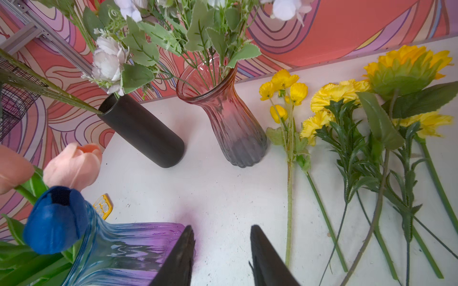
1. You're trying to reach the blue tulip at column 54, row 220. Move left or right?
left
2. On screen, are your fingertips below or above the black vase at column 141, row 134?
below
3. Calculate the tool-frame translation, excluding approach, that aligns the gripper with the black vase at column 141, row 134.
19.6 centimeters left, 6.8 centimeters down
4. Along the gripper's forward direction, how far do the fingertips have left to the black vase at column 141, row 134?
29.1 centimeters
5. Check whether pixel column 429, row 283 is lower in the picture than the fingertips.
yes
